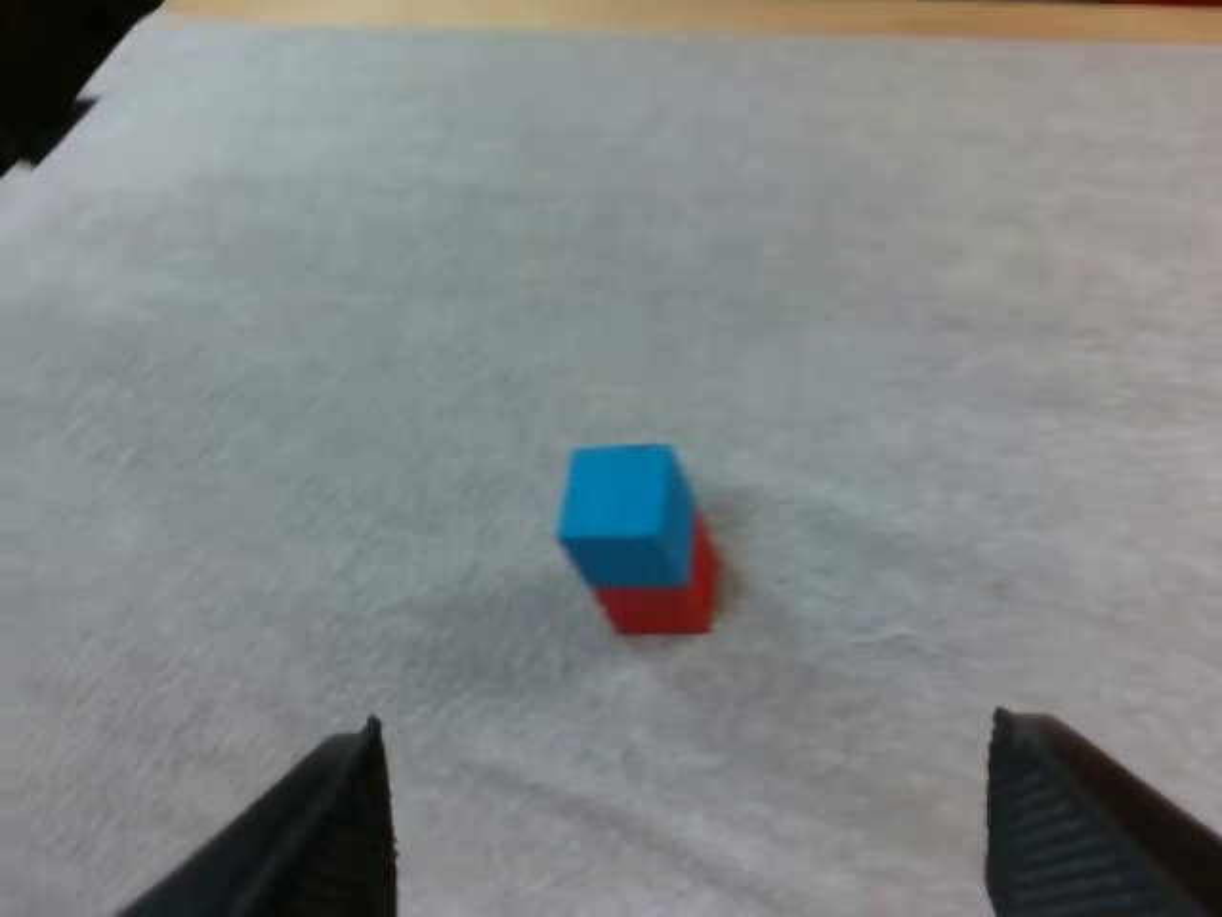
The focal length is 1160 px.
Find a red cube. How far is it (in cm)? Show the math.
Position in the image: (669, 598)
Opposite edges: (620, 633), (716, 564)
Size in pixels = √((716 - 620)² + (633 - 564)²) = 118 px
Real size ≈ 4.9 cm
Depth = focal length × real size / size in pixels = 1160 × 4.9 / 118 = 48.2 cm
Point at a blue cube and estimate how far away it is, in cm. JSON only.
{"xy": [625, 512], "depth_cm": 41.8}
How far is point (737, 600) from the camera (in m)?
0.475
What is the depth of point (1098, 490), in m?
0.462
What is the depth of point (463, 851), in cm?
44.8
